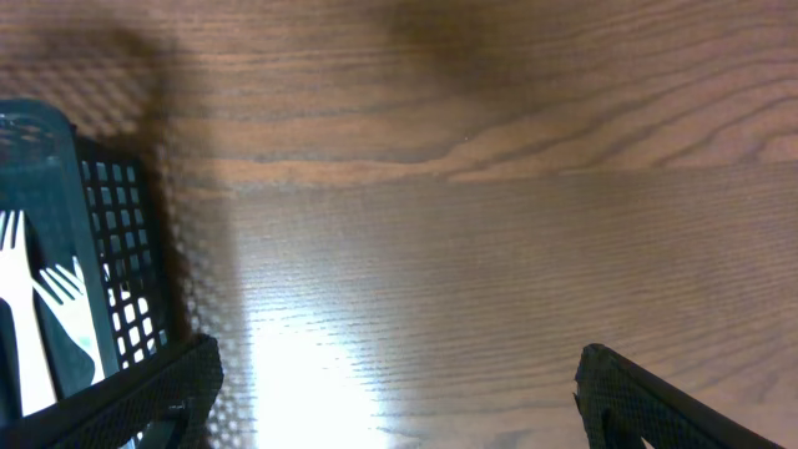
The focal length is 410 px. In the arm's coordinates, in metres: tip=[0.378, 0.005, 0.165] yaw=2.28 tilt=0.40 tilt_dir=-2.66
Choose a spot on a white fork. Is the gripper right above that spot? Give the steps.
White fork: at (38, 392)
Where the gripper would land: (372, 263)
Error right in the picture ≈ -0.210 m
Error up in the picture ≈ -0.079 m
Picture right, in the arm's axes = (cos(yaw), sin(yaw)) = (cos(2.28), sin(2.28)) = (-0.651, 0.759)
Picture up, in the arm's axes = (-sin(yaw), cos(yaw)) = (-0.759, -0.651)
Move = error right × picture right + error up × picture up = -0.210 × (-0.651, 0.759) + (-0.079) × (-0.759, -0.651) = (0.197, -0.108) m
Target = tip + move = (0.378, 0.005) + (0.197, -0.108) = (0.575, -0.103) m
Length of the move = √(0.197² + (-0.108)²) = 0.225 m
Lined up (within 0.02 m)? 0.225 ≥ 0.02, so no
